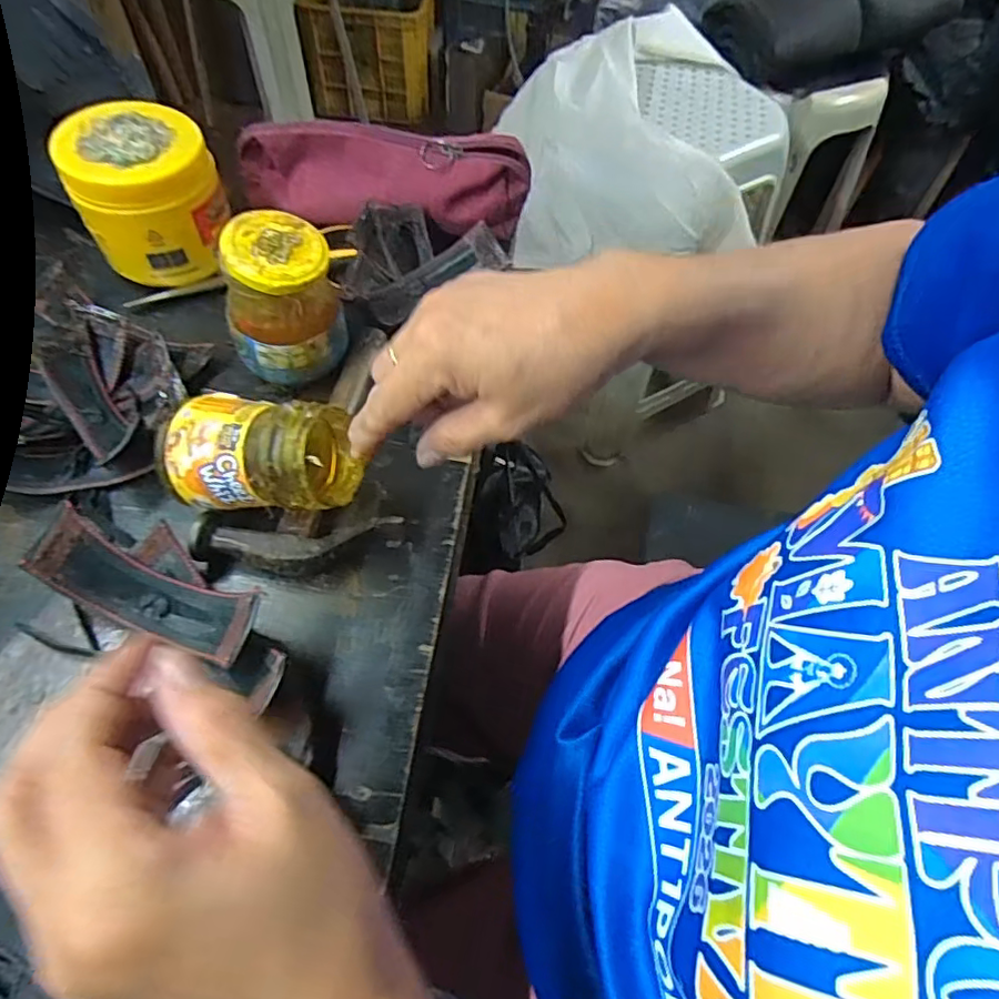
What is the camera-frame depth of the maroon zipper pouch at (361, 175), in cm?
50.2
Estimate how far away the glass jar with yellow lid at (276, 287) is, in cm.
39.4
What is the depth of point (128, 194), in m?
0.41
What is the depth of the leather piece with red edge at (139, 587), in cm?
31.1
